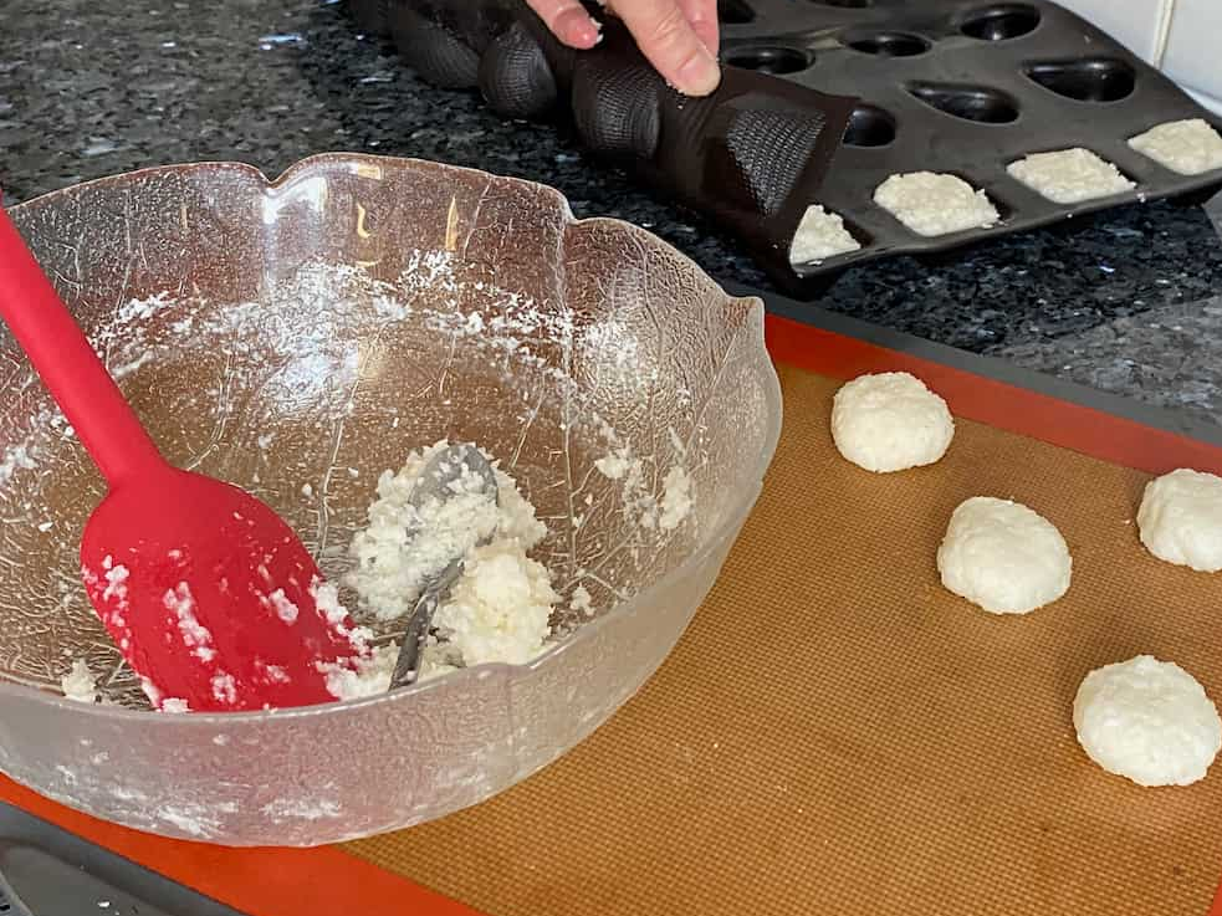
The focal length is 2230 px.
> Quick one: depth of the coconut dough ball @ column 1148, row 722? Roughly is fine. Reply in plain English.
The picture puts the coconut dough ball @ column 1148, row 722 at a depth of 25 inches.
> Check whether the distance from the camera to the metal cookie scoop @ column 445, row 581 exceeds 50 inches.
no
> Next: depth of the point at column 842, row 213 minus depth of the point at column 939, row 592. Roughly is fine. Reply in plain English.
The extra depth of the point at column 842, row 213 over the point at column 939, row 592 is 5 inches.
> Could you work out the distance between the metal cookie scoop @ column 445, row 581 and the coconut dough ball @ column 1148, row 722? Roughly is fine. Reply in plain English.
The segment joining the metal cookie scoop @ column 445, row 581 and the coconut dough ball @ column 1148, row 722 has a length of 8 inches.
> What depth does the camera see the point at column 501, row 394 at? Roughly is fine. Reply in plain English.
From the viewpoint of this photo, the point at column 501, row 394 is 29 inches away.
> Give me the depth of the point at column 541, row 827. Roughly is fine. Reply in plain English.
The estimated depth of the point at column 541, row 827 from the camera is 25 inches.
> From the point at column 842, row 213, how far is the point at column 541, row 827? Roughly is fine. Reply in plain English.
As the crow flies, the point at column 842, row 213 to the point at column 541, row 827 is 11 inches.
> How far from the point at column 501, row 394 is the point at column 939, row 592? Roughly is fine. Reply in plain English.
Measured in 3D, the distance from the point at column 939, row 592 to the point at column 501, row 394 is 6 inches.
